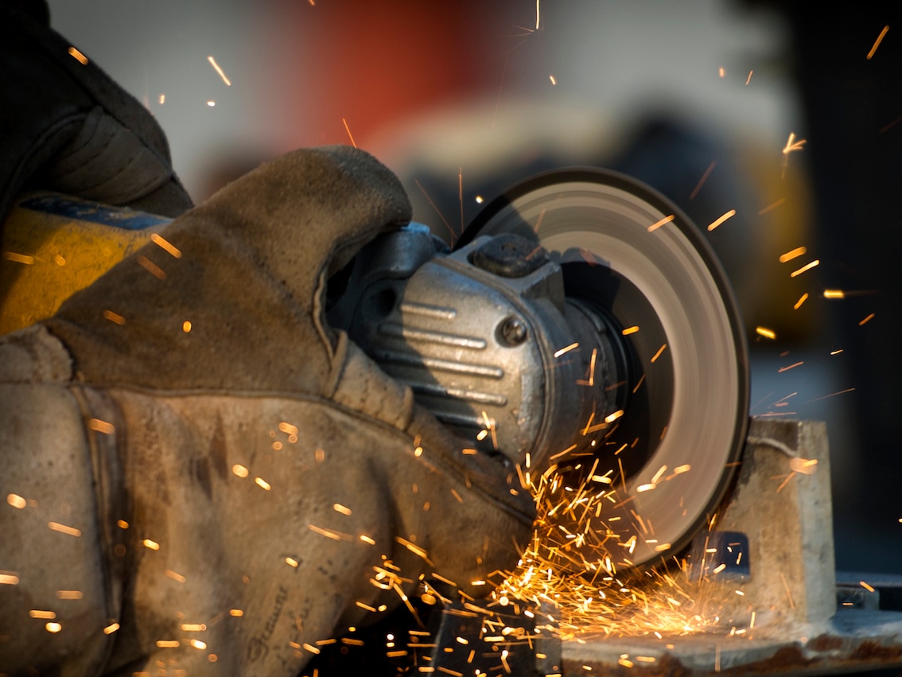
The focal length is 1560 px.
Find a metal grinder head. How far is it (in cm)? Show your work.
Position in the image: (573, 343)
Edge pixels: (383, 239), (743, 436)
Span in pixels = sqrt((743 - 383)^2 + (436 - 239)^2) = 410 px
Actual span ≈ 12.4 cm
Distance = focal length * actual span / span in pixels = 1560 * 12.4 / 410 = 47.2 cm
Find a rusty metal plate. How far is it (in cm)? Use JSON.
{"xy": [766, 652], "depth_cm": 42.8}
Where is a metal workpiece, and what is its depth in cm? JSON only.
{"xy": [771, 589], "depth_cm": 45.8}
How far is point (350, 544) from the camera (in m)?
0.397
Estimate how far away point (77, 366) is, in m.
0.371
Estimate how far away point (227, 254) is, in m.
0.396
